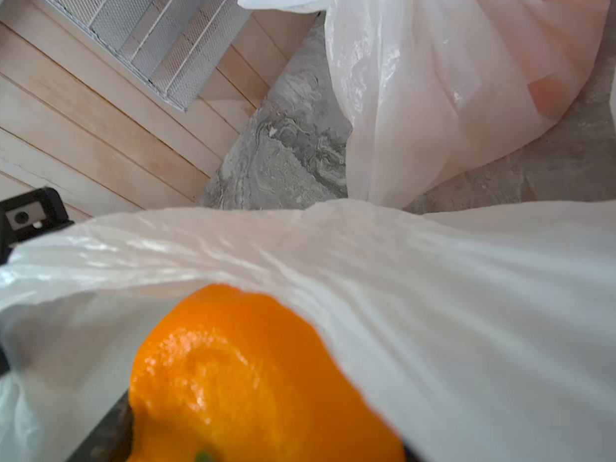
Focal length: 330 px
hand-frame displacement to the plastic bag located at (464, 37)	Right by 13.5 cm, then up by 8.5 cm, then forward by 19.3 cm.
end effector tip to the orange located at (258, 433) distance	2.7 cm.
